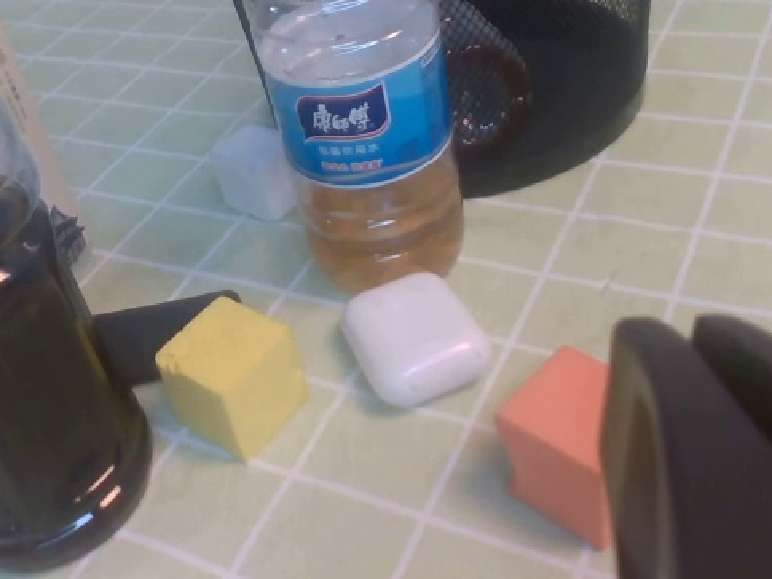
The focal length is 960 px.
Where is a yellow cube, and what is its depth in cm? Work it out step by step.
Location: (230, 370)
Endpoints: (189, 325), (283, 425)
Size in pixels = √((283 - 189)² + (425 - 325)²) = 137 px
Real size ≈ 5.6 cm
Distance from the camera = focal length × real size / size in pixels = 960 × 5.6 / 137 = 39.2 cm
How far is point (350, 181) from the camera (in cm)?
38.0
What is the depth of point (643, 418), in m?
0.103
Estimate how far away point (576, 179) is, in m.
0.499
